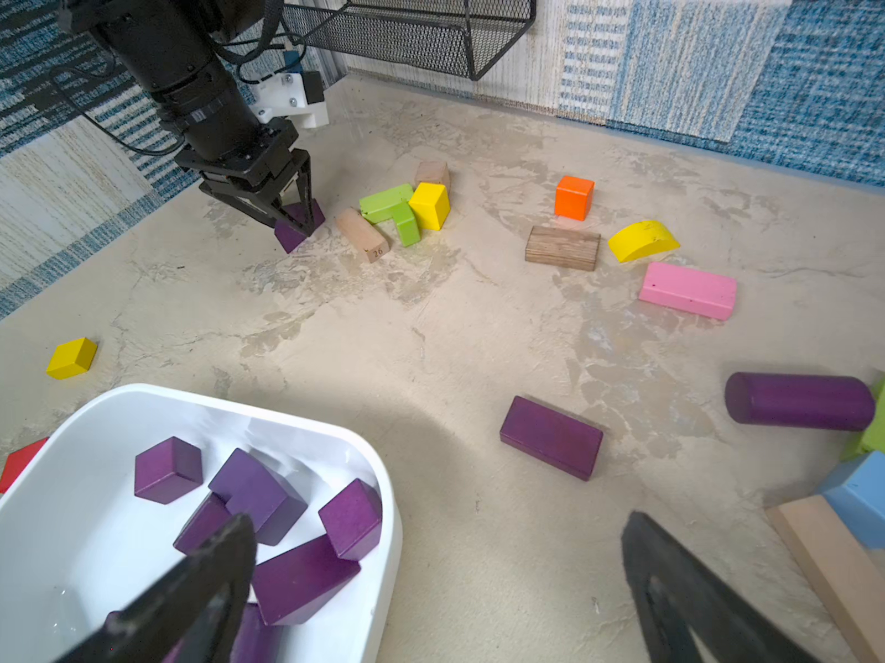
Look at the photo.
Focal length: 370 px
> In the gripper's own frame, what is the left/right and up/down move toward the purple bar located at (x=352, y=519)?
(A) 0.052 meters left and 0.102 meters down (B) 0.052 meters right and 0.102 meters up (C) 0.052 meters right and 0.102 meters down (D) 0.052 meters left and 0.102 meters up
(A)
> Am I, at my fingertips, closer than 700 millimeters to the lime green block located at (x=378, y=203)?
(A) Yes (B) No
(A)
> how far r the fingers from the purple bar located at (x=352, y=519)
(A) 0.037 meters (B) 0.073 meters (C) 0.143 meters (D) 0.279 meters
(C)
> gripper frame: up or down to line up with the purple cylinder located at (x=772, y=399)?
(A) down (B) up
(A)
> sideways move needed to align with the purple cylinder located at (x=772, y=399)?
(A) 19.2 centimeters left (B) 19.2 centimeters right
(B)
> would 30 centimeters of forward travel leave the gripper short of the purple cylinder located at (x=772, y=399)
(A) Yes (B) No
(B)
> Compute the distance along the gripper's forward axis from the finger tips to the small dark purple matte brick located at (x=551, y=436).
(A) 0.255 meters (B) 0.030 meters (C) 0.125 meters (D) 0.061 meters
(C)
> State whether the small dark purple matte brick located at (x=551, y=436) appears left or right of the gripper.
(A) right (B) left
(A)
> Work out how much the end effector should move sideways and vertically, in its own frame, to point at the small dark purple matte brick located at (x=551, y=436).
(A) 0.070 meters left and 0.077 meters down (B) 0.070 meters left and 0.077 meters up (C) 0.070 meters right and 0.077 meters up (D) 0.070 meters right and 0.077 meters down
(D)
